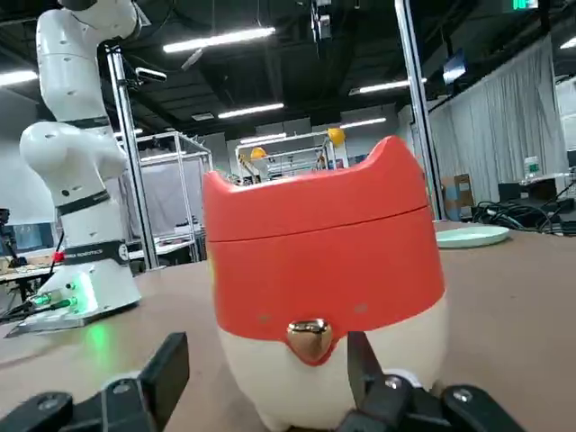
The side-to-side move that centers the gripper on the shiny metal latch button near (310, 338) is 20 mm to the right.
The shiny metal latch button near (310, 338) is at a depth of 191 mm.
